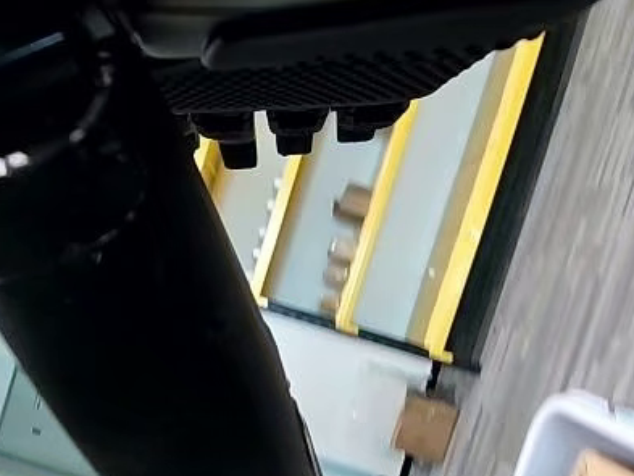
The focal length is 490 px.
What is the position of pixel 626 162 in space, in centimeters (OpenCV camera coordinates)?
(84.7, -20.2, 151.2)

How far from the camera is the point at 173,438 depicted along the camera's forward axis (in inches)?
2.74

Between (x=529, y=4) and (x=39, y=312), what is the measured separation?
6.4 cm

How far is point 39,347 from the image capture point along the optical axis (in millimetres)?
58

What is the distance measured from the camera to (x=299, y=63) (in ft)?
0.210

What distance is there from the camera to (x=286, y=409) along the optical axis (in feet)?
0.266

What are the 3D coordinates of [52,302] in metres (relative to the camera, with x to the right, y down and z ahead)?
(-0.032, 0.008, 0.055)

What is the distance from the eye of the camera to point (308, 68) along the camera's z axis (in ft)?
0.214

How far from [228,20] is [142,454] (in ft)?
0.198

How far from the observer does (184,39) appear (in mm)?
54

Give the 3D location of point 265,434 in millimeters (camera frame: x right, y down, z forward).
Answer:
(-8, 32, 77)

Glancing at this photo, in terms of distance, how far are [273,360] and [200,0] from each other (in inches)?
2.07

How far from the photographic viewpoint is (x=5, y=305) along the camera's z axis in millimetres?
55

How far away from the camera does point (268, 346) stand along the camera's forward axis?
0.078 metres

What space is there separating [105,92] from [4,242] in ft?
0.067

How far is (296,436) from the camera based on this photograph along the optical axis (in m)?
0.084

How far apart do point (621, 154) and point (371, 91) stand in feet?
5.620
